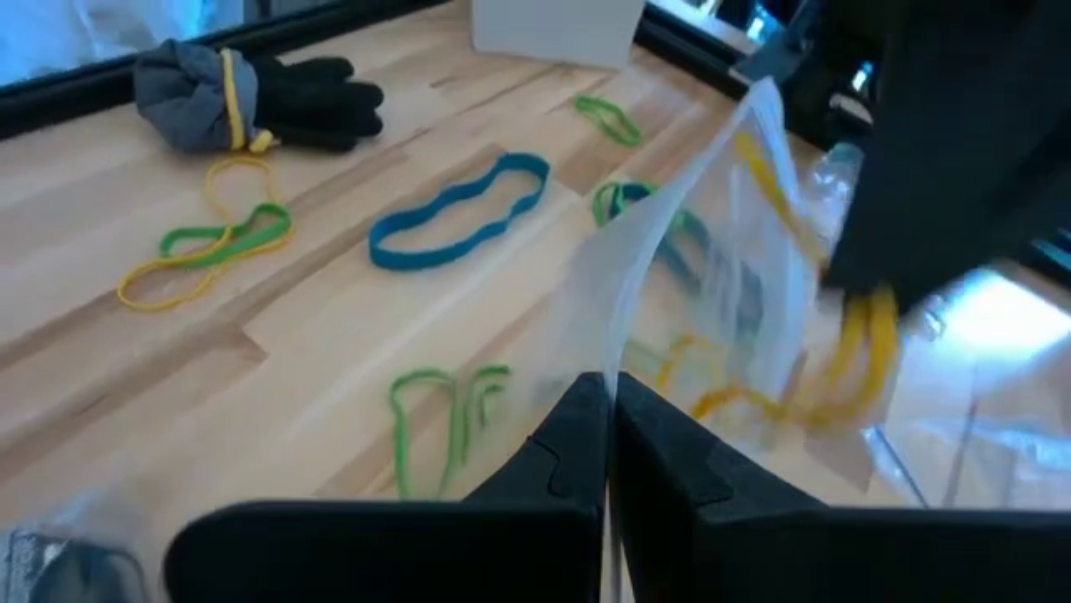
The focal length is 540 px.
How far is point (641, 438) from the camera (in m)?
0.076
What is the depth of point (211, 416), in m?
0.261
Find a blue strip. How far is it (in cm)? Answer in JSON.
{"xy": [514, 161], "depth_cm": 42.3}
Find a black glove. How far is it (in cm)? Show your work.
Position in the image: (313, 106)
Edges: (256, 106), (380, 103)
Size in pixels = sqrt((380 - 256)^2 + (106 - 103)^2) = 124 px
Physical size: about 8.5 cm
Depth = focal length * physical size / size in pixels = 540 * 8.5 / 124 = 37.0 cm
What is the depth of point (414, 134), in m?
0.427
